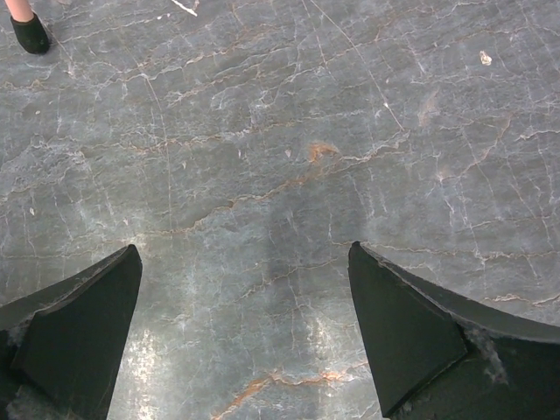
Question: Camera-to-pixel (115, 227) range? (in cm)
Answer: 25.9

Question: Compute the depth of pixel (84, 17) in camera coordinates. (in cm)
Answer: 27.2

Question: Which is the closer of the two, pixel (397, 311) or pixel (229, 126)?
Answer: pixel (397, 311)

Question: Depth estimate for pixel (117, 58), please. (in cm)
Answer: 26.9

